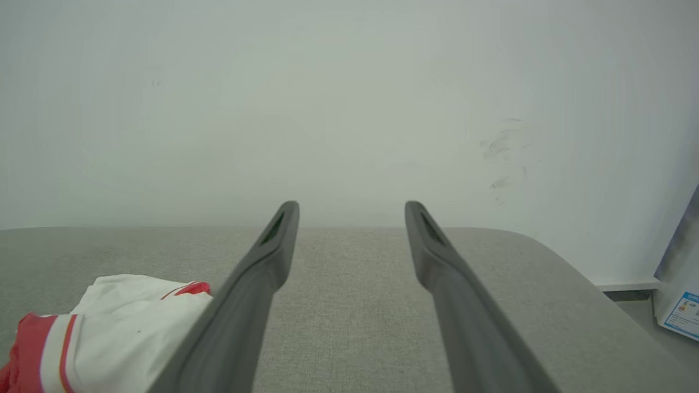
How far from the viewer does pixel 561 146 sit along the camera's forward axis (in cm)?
58.8

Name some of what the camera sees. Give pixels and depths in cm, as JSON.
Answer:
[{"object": "plain pale wall", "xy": [349, 98], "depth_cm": 56.0}]

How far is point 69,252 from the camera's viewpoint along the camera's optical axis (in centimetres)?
39.1

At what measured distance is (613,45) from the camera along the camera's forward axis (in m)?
0.511

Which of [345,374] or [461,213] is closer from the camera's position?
[345,374]

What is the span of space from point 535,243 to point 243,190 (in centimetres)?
60.7

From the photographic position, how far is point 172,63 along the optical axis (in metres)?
0.538

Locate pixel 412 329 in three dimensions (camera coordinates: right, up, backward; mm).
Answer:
(64, -137, -266)

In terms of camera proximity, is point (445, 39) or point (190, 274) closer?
point (190, 274)

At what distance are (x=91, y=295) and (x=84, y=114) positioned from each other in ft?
1.669

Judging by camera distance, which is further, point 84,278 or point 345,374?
point 84,278

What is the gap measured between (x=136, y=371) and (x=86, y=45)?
2.254ft

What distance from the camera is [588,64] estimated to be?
20.72 inches

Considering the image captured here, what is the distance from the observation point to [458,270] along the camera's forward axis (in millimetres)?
74

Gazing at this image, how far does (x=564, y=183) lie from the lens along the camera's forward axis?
0.619 meters

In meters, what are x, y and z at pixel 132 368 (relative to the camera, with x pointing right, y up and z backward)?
(-0.154, -0.124, -0.179)

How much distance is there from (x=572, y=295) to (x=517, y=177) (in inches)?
14.12

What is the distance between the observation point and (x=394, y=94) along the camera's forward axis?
1.824 feet
